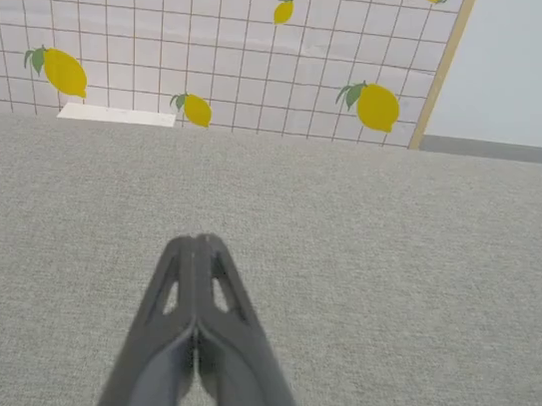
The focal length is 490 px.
The front-to-back separation from the point at 389,240 back to the point at 272,64 is 51 cm.
The picture puts the point at 13,257 at a depth of 24 cm.
In this photo, of the point at 512,184 and the point at 8,326, the more distant one is the point at 512,184.
From the viewpoint of this photo, the point at 106,239 is 27 cm away.
